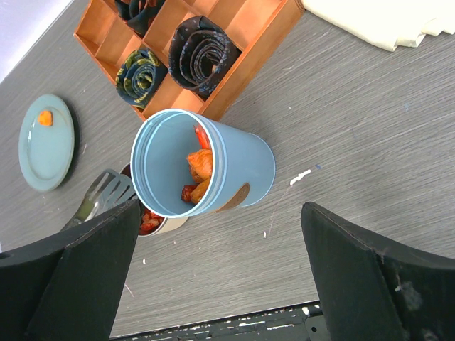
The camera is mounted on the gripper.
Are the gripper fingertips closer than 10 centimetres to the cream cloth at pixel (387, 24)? No
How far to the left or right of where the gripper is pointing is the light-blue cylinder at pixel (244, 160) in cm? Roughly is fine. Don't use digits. Right: two centimetres
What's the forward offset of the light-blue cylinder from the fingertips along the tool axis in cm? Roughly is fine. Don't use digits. Eleven centimetres
